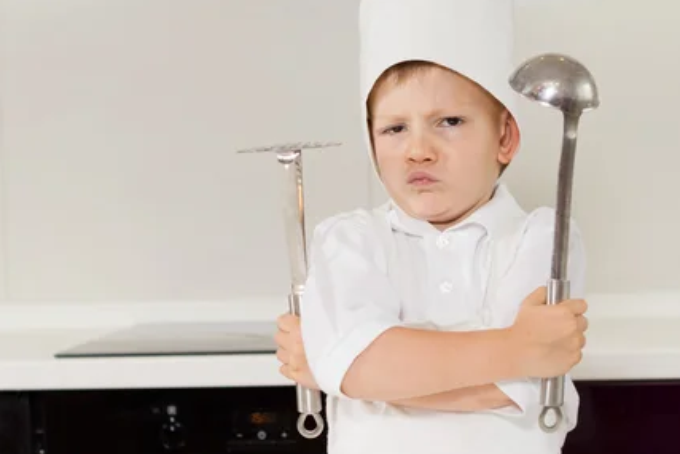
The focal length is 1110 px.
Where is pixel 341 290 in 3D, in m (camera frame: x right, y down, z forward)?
(0.00, 0.05, 0.94)

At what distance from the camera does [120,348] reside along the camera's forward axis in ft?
4.84

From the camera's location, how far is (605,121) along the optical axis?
1690 millimetres

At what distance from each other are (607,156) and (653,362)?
1.57 ft

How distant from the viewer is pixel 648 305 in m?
1.68

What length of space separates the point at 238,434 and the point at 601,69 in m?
0.79

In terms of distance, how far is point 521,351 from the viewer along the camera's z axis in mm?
846

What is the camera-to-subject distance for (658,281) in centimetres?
169

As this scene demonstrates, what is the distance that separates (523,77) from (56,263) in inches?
48.1

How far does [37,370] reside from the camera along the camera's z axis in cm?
140

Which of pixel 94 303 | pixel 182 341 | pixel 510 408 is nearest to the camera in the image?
pixel 510 408

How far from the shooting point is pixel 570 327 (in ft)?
2.72

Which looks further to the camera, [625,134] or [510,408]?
[625,134]

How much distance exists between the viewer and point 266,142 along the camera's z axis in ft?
5.82

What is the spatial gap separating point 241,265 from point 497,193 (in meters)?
0.82

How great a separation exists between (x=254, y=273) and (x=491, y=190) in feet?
2.69

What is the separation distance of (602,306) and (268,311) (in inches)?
20.5

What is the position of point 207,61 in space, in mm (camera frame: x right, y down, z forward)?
(-209, -262, 1778)

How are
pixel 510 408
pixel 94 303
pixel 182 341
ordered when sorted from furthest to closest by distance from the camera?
pixel 94 303, pixel 182 341, pixel 510 408

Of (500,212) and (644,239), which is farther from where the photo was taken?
(644,239)

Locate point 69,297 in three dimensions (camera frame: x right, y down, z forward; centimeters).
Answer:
(-44, 11, 181)

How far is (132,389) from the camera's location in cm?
140

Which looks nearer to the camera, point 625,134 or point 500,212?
point 500,212
